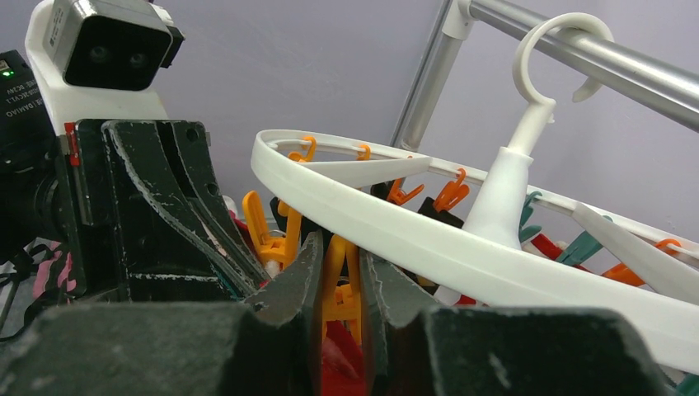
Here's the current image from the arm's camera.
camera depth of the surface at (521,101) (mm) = 578
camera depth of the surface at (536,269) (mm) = 99
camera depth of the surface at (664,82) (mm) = 163
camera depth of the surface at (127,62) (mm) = 173
